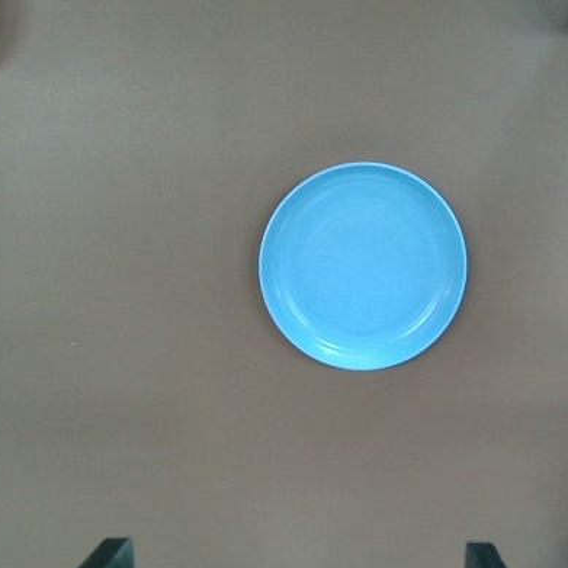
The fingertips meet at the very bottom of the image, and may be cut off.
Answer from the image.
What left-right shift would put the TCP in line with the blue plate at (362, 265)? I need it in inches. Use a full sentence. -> The left/right gap between the gripper fingers and the blue plate measures 1.4 inches right.
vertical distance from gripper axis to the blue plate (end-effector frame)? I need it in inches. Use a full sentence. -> To bring the jaws onto the blue plate vertically in the wrist view, the gripper should travel 3.9 inches up.
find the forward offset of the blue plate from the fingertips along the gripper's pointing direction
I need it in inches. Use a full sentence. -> Along the gripper's pointing direction, the blue plate lies ahead of the fingertips by 15.9 inches.
